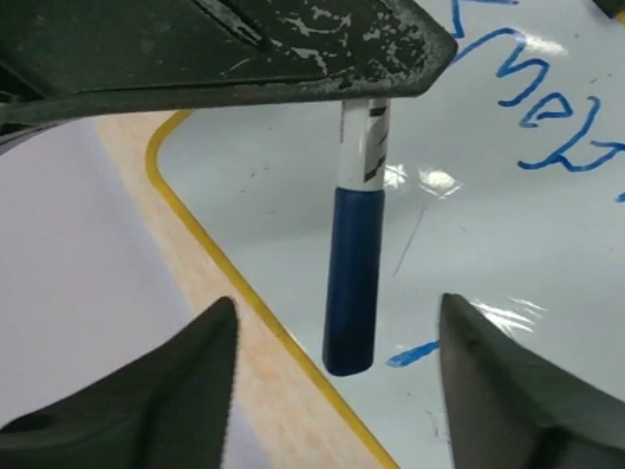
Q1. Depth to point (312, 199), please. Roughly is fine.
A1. It's about 27 cm away.

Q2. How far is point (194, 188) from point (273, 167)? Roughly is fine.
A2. About 4 cm, straight-line.

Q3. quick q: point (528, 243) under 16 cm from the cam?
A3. No.

